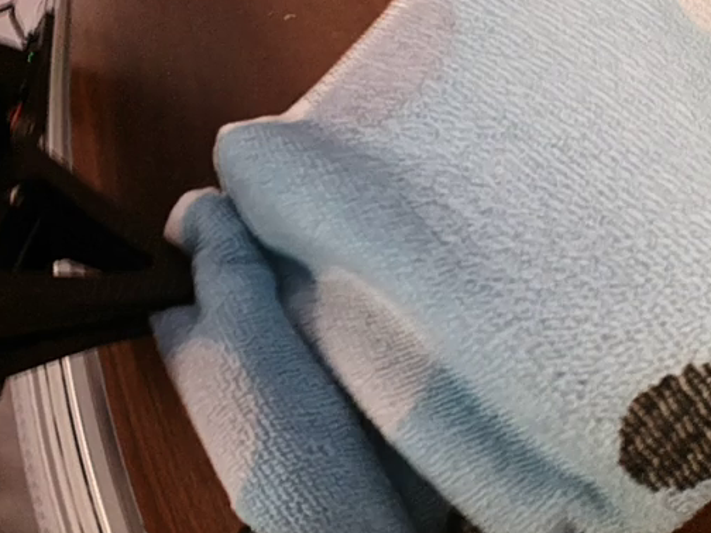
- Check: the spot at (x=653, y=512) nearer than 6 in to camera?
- yes
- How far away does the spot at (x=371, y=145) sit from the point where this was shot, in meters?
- Depth: 0.106 m.
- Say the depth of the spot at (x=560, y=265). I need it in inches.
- About 3.1 in from the camera.
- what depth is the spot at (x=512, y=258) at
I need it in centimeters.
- I'd estimate 8.4 cm.
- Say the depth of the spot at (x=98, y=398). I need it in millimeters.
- I'd say 215 mm.
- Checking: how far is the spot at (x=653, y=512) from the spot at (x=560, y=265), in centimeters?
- Around 4.6 cm, point to point.
